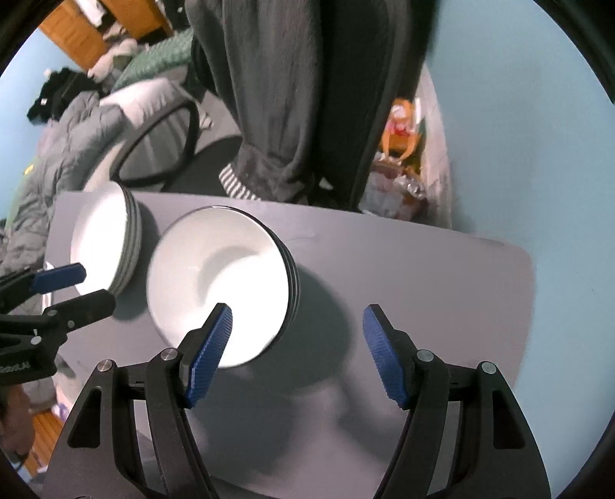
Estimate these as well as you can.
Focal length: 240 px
The camera is separated from pixel (331, 262) by 22.5 cm.
distance from pixel (239, 184) to pixel (256, 62) is roughly 26.7 cm
When pixel (205, 189) and pixel (366, 277) are compared by camera distance, the farther is pixel (205, 189).
Pixel (256, 62) has a depth from the camera of 25.5 cm.
Between pixel (414, 230) and pixel (299, 137), the lens is nearest to pixel (414, 230).
A straight line from pixel (414, 230) to pixel (331, 262) would be 9.0 cm long.
Pixel (239, 184) sits 48.1 cm from the camera.
